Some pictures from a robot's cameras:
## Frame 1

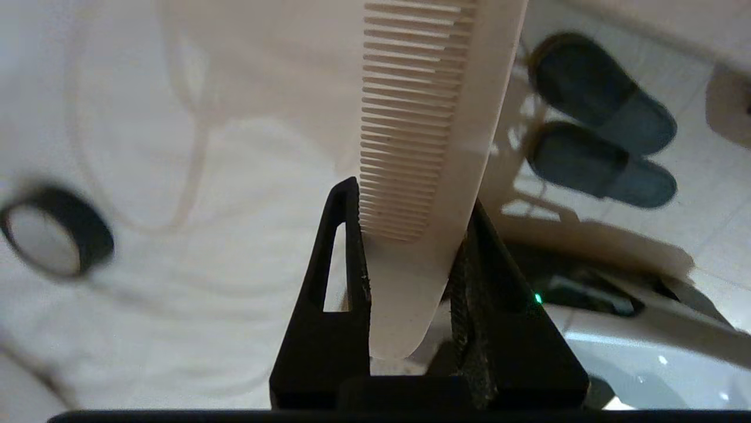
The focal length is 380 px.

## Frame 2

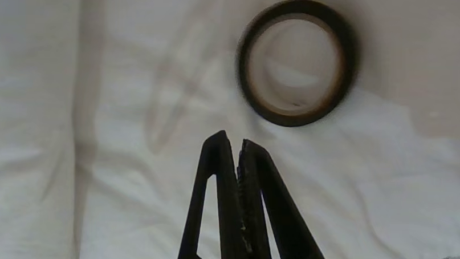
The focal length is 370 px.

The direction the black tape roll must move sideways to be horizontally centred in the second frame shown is left.
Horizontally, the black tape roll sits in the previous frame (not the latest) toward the left.
